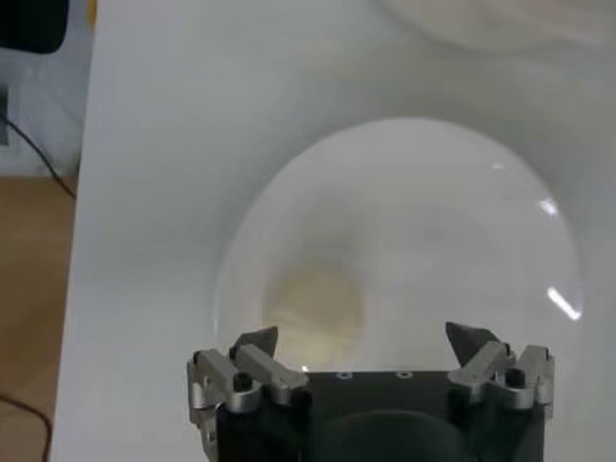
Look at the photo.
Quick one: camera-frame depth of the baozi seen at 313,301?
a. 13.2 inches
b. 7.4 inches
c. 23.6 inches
a
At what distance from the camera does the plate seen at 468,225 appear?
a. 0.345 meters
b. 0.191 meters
a
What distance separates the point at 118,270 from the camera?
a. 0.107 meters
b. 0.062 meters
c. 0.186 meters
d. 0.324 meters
d
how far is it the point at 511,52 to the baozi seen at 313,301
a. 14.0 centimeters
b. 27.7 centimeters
b
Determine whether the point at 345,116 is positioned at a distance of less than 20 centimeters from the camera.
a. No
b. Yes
a
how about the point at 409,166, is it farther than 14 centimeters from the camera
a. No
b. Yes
b
